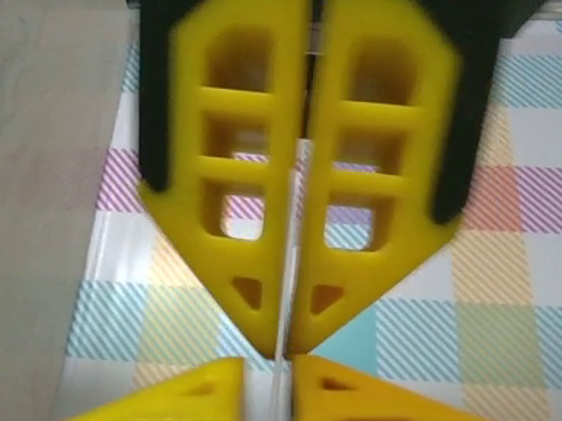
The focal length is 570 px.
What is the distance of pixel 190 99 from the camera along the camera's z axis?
0.09 meters

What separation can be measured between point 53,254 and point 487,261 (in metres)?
0.49

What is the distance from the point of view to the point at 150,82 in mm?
85

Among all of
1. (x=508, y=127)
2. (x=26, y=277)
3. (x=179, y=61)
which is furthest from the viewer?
(x=508, y=127)

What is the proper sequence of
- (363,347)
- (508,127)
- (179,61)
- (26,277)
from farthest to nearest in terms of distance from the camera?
1. (508,127)
2. (363,347)
3. (26,277)
4. (179,61)

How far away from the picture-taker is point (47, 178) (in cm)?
55.4

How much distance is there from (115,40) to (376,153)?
28.20 inches

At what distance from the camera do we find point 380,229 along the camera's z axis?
3.70 inches

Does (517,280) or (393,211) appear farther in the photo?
(517,280)

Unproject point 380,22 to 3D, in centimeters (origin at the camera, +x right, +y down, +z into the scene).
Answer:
(1.4, -2.7, 8.0)

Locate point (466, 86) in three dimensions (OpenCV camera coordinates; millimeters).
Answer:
(27, -18, 83)

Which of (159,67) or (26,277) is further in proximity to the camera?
(26,277)

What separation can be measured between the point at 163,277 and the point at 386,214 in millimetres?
603

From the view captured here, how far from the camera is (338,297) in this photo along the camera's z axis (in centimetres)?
9.5

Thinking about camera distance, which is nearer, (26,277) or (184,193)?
(184,193)

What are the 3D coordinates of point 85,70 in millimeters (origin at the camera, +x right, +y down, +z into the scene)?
(-224, -160, 637)

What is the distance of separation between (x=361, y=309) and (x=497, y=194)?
0.67 m

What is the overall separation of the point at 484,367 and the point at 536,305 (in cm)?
9.8

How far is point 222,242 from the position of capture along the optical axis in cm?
9.2

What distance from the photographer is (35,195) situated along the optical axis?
0.54m

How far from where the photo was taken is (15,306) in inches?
19.97

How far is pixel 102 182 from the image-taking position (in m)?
0.72

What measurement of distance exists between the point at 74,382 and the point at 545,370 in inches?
20.02
